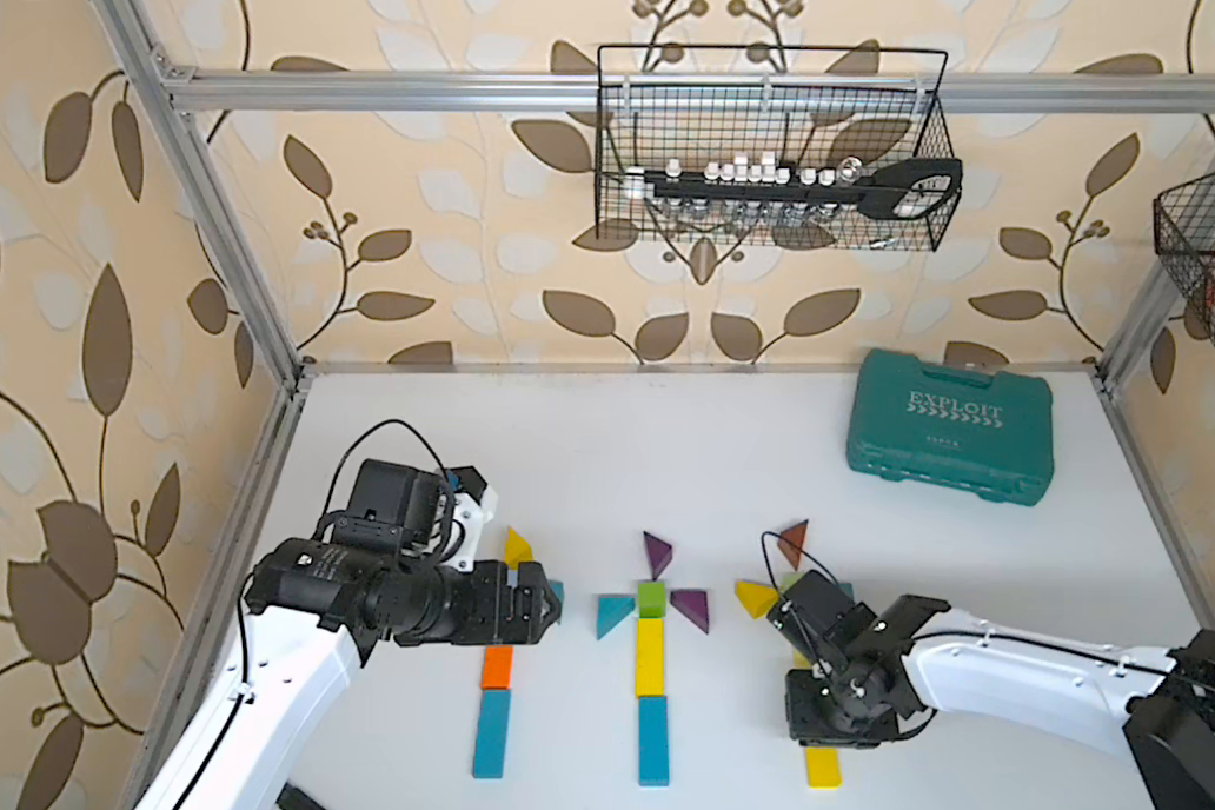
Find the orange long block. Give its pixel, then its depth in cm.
(498, 664), 94.9 cm
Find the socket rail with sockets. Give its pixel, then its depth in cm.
(905, 187), 83.7 cm
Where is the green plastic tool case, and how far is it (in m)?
(910, 420), 1.109 m
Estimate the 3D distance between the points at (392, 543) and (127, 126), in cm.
64.6
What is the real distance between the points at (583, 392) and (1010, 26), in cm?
67.0
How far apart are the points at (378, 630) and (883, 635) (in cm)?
36.8
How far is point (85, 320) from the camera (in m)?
0.845
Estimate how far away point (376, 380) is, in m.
1.236
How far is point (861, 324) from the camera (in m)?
1.196
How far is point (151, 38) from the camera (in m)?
0.903
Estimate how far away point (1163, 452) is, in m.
1.170
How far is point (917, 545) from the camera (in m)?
1.057
